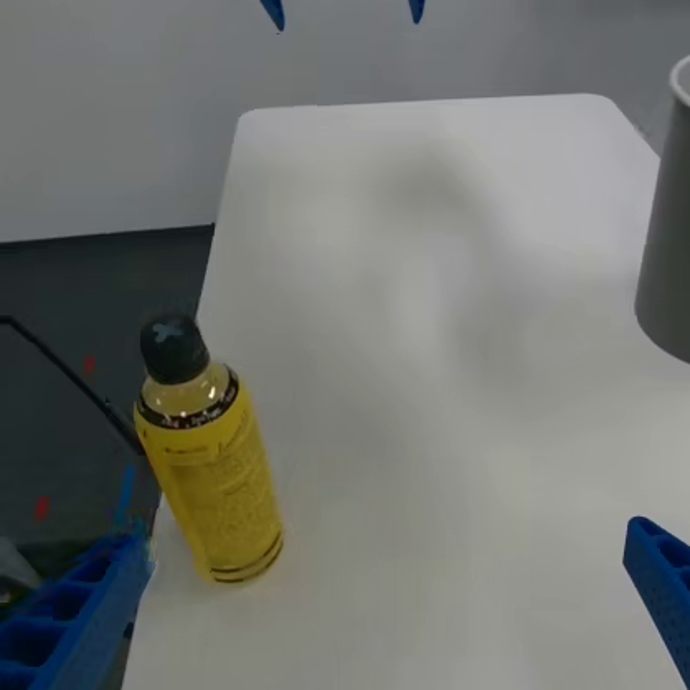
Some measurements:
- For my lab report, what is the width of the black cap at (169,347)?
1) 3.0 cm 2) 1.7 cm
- 1)
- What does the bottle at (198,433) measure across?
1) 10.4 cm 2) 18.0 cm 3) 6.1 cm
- 3)
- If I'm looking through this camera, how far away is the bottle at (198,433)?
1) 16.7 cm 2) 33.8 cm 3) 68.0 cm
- 2)
